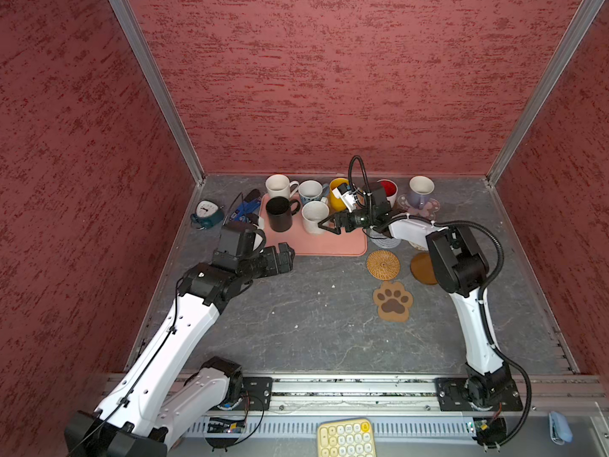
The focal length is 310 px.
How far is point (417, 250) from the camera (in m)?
1.025
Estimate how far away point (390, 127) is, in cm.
108.7
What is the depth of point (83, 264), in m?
0.697
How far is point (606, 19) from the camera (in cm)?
75.8
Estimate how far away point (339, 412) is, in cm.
74.5
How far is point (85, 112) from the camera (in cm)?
70.0
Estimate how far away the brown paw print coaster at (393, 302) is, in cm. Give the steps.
Edge pixels: (393, 281), (393, 323)
Physical span ≈ 12.2 cm
Apparent span = 323 - 281 = 42 px
Depth = focal length · physical span / apparent span = 310 · 12.2 / 42 = 90.0 cm
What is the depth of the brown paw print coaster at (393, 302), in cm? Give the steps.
Edge pixels: (373, 302), (413, 302)
Physical span ≈ 12.1 cm
Apparent span = 413 - 373 = 40 px
Depth = focal length · physical span / apparent span = 310 · 12.1 / 40 = 93.8 cm
